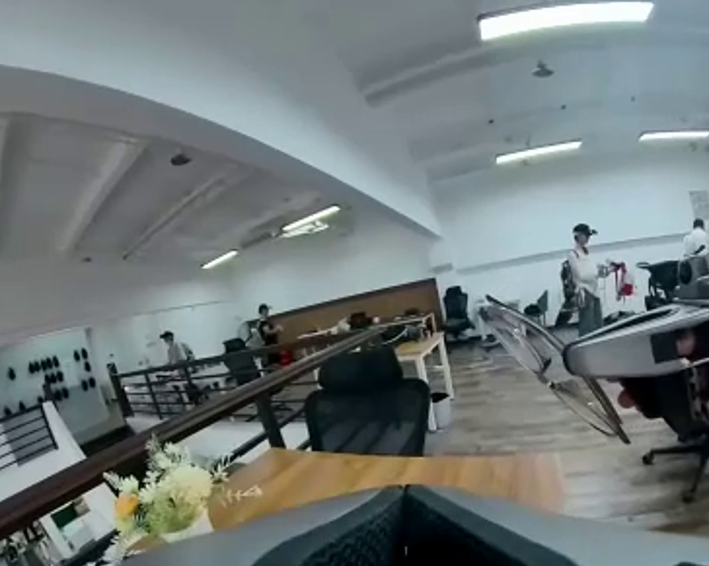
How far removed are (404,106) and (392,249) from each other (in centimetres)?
281.7

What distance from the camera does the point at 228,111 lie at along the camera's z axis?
1353mm

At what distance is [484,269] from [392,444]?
4.823 meters

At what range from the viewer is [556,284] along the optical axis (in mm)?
4549

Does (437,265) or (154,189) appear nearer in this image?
(154,189)

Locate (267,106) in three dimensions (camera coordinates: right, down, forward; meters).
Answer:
(-0.503, -1.018, 1.628)

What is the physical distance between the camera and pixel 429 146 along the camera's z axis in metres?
4.466

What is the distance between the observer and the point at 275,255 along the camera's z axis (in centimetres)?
676.2

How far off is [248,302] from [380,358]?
21.553ft

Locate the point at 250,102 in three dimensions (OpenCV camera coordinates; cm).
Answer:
(-55.9, -97.0, 149.8)

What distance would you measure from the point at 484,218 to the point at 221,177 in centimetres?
426.3

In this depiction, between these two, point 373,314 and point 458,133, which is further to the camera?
point 373,314

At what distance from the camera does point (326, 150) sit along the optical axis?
2.136 m

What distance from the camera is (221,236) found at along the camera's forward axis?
6.149 m

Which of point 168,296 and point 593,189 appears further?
point 168,296

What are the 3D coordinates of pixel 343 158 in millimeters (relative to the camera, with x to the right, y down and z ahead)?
(-98, -998, 2371)

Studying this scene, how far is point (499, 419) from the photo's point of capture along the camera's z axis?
2.181 metres

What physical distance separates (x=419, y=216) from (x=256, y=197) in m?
2.657

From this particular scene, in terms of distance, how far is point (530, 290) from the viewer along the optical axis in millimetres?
4762

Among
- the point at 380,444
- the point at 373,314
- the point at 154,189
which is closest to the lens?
the point at 380,444

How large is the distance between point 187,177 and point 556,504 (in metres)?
4.865

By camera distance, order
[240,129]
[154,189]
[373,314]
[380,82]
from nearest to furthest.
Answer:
[240,129] < [380,82] < [154,189] < [373,314]

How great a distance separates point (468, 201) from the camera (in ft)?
17.006
